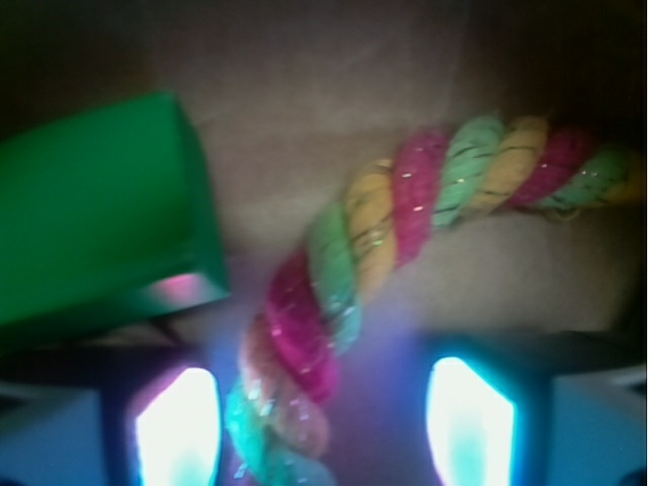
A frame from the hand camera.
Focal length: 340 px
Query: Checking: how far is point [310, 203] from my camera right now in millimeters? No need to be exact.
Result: 89 mm.
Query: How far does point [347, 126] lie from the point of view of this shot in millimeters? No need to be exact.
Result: 89 mm.
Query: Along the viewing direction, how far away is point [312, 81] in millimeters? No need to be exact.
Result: 87 mm.
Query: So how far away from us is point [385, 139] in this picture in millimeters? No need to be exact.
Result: 90 mm.
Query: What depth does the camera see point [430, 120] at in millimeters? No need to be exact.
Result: 90 mm.
